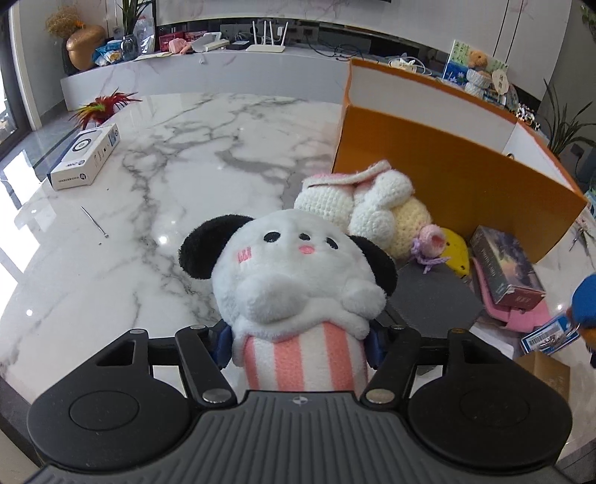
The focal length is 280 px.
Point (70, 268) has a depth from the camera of twenty centimetres.
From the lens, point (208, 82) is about one hundred thirty centimetres away.
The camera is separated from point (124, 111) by forty-three centimetres.
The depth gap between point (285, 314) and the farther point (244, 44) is one hundred twelve centimetres.
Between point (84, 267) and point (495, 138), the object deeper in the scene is point (495, 138).
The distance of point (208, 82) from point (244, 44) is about thirty centimetres.
